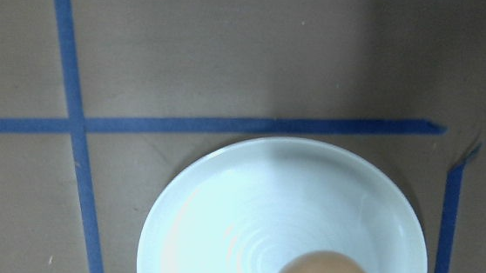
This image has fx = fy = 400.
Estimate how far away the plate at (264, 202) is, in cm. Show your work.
Real size ≈ 15.4 cm
Edge pixels: (136, 264), (413, 210)
Apparent size = √((413 − 136)² + (264 − 210)²) = 282 px
Distance from the camera = focal length × real size ÷ apparent size = 400 × 15.4 ÷ 282 = 21.8 cm
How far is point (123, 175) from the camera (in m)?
0.222
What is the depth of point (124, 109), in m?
0.212
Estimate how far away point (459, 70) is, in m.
0.205
